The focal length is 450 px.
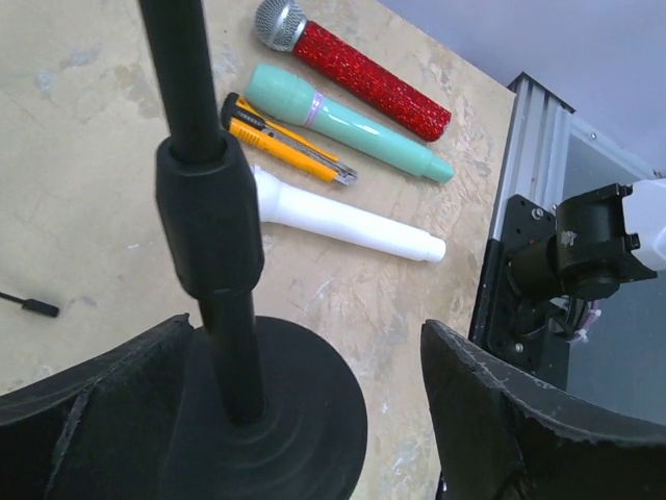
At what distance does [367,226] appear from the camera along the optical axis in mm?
415

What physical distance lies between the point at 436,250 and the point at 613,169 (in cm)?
38.1

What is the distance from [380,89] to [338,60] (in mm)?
53

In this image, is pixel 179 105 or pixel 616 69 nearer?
pixel 179 105

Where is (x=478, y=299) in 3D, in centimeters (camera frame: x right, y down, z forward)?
(15.5, 5.3, 47.9)

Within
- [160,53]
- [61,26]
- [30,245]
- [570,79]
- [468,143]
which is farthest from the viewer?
[570,79]

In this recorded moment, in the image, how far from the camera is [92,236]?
0.35 metres

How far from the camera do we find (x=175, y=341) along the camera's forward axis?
12.8 centimetres

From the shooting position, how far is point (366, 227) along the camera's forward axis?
415 millimetres

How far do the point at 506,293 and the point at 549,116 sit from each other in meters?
0.30

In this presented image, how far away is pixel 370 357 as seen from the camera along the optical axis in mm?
408

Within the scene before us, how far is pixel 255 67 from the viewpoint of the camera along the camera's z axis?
1.360ft

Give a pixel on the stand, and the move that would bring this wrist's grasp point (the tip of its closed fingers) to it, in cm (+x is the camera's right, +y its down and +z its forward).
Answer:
(205, 219), offset (-2.1, -3.3, -4.3)

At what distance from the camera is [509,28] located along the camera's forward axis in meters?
0.58

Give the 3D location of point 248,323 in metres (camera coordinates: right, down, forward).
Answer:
(-0.026, 0.023, 0.139)

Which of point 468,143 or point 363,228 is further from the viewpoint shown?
point 468,143

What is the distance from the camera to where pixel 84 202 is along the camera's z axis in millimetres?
354

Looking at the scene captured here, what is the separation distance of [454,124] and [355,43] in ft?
0.50
